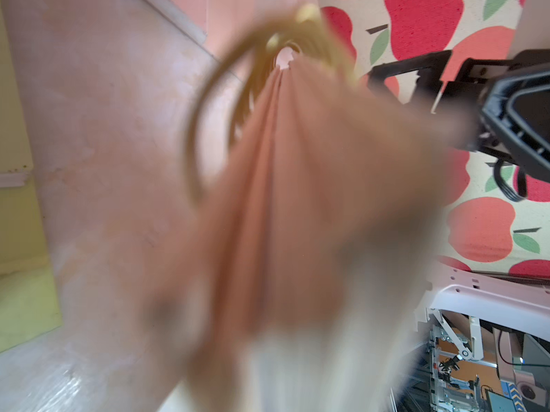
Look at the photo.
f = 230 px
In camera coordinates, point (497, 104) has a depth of 5.2 inches.
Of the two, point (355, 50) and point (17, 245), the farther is point (355, 50).
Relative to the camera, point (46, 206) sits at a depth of 5.0 inches.
